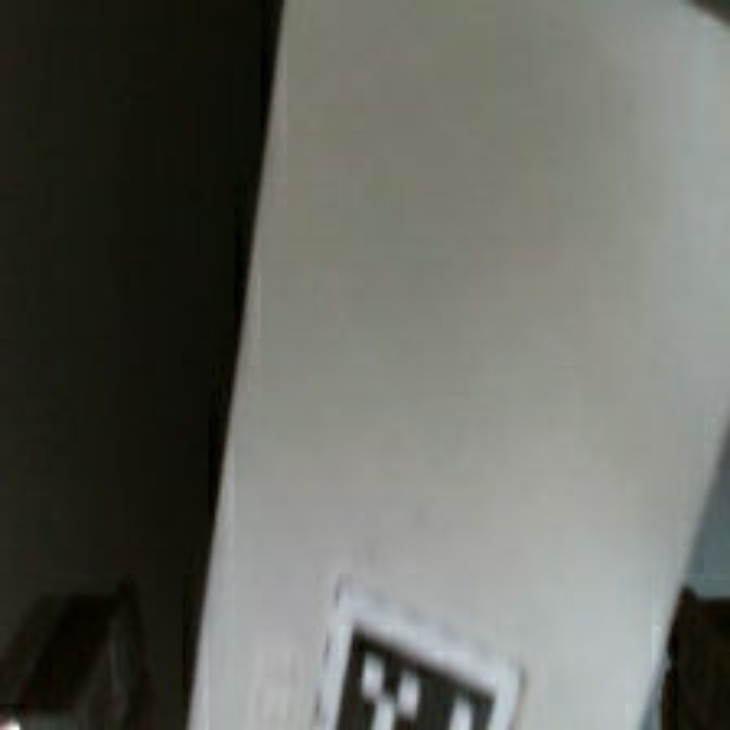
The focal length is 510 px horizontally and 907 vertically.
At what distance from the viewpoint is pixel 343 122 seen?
6.5cm

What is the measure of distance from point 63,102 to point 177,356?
1.16 inches

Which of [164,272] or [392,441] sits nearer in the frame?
[392,441]

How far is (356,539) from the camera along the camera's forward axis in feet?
0.23

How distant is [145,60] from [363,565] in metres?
0.06

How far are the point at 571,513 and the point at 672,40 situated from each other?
36 millimetres

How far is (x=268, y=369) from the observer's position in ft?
0.23

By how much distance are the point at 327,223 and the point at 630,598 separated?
0.05 m

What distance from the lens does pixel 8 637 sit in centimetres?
10.2

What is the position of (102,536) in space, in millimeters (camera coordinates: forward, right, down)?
(99, -51, 19)

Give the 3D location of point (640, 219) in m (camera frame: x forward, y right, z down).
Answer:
(0.065, 0.034, -0.010)

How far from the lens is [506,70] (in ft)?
0.21

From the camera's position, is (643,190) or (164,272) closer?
(643,190)

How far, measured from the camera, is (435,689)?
0.07m

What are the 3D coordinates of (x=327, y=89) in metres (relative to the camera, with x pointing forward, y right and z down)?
(0.065, -0.005, -0.019)

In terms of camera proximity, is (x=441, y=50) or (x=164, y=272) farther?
(x=164, y=272)

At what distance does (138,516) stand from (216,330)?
26mm

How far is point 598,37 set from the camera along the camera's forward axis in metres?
0.06

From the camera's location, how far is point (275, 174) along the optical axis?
2.59 inches

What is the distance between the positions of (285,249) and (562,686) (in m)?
0.05

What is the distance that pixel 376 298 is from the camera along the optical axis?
2.65 inches
